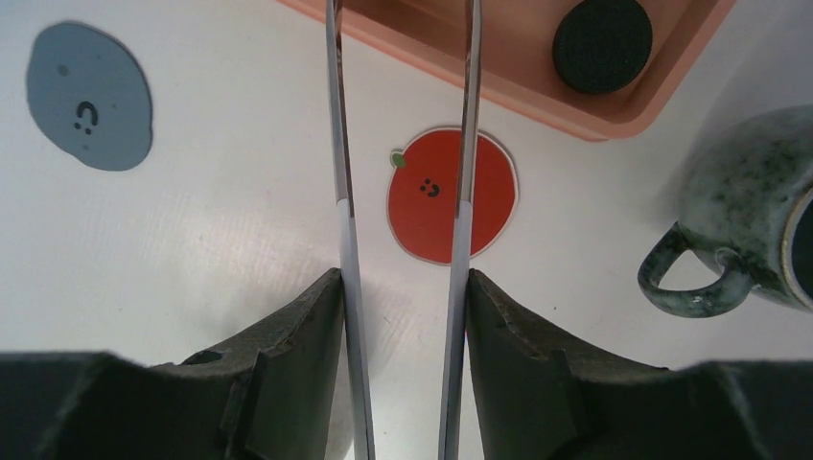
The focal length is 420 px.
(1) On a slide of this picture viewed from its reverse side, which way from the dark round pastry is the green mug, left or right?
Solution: left
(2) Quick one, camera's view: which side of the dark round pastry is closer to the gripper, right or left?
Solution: left
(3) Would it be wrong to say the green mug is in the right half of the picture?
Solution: no
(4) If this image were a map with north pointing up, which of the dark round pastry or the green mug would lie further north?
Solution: the dark round pastry
